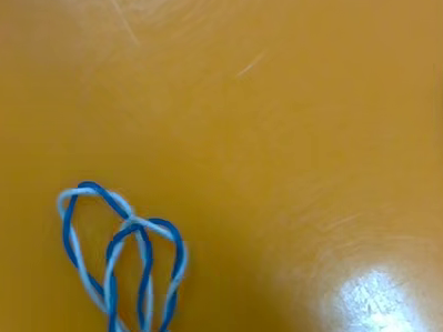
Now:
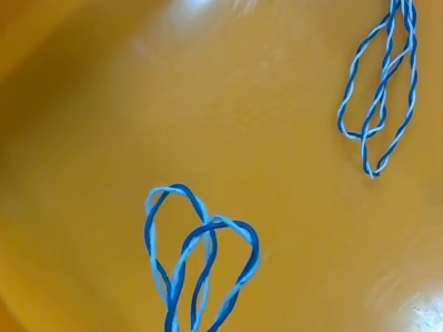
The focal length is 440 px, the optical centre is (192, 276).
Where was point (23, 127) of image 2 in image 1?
out of view
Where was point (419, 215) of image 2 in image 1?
out of view
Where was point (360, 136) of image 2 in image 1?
out of view
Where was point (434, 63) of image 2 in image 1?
out of view
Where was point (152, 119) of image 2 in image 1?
[14, 59]
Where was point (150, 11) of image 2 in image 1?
out of view
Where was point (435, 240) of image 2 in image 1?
out of view
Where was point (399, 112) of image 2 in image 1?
out of view
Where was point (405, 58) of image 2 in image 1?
out of view
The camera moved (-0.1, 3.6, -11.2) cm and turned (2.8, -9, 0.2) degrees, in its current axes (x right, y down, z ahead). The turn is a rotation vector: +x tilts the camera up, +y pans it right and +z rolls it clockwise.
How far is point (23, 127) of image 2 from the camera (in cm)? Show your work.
Same point in image 1: out of view, so can't triangulate
Estimated depth ≈ 20.4 cm
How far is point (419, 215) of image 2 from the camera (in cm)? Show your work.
Same point in image 1: out of view, so can't triangulate
Estimated depth ≈ 18.7 cm
